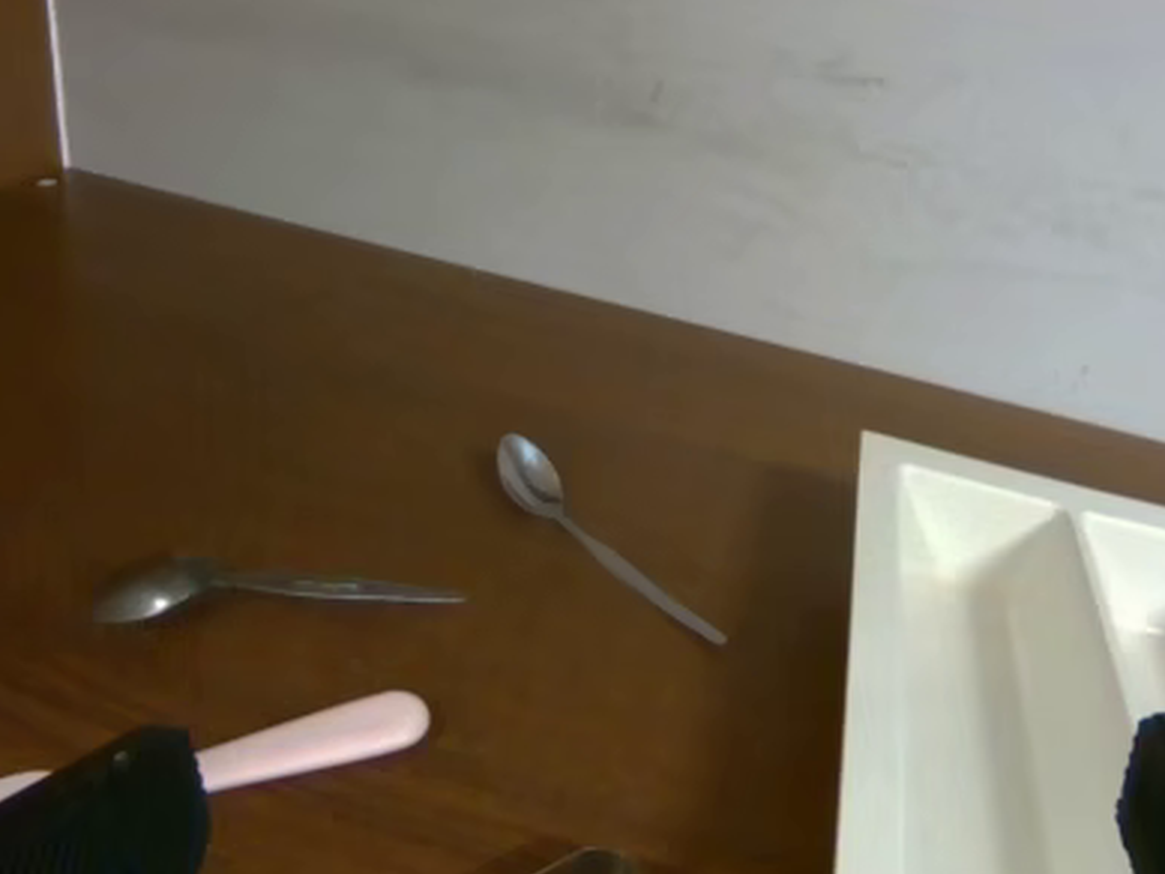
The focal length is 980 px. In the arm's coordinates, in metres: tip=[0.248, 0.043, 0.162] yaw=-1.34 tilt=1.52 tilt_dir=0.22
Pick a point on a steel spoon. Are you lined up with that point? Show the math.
Steel spoon: pixel (184, 576)
Where the gripper would land if it went straight down: below the image
Offset right in the image ≈ -0.145 m
Offset up in the image ≈ 0.207 m
Image right, in the arm's axes = (cos(yaw), sin(yaw)) = (cos(-1.34), sin(-1.34)) = (0.229, -0.973)
Image up, in the arm's axes = (-sin(yaw), cos(yaw)) = (0.973, 0.229)
Move = offset right × image right + offset up × image up = -0.145 × (0.229, -0.973) + 0.207 × (0.973, 0.229) = (0.168, 0.188) m
Goal = tip + move = (0.248, 0.043) + (0.168, 0.188) = (0.416, 0.231) m
Distance to move = √(0.168² + 0.188²) = 0.252 m
Lined up (within 0.02 m)? 0.252 ≥ 0.02, so no
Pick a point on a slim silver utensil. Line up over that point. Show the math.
Slim silver utensil: pixel (531, 480)
Where the gripper would land if it went straight down: below the image
Offset right in the image ≈ -0.032 m
Offset up in the image ≈ 0.304 m
Image right, in the arm's axes = (cos(yaw), sin(yaw)) = (cos(-1.34), sin(-1.34)) = (0.229, -0.973)
Image up, in the arm's axes = (-sin(yaw), cos(yaw)) = (0.973, 0.229)
Move = offset right × image right + offset up × image up = -0.032 × (0.229, -0.973) + 0.304 × (0.973, 0.229) = (0.288, 0.101) m
Goal = tip + move = (0.248, 0.043) + (0.288, 0.101) = (0.536, 0.144) m
Distance to move = √(0.288² + 0.101²) = 0.305 m
Lined up already (within 0.02 m)? 0.305 ≥ 0.02, so no
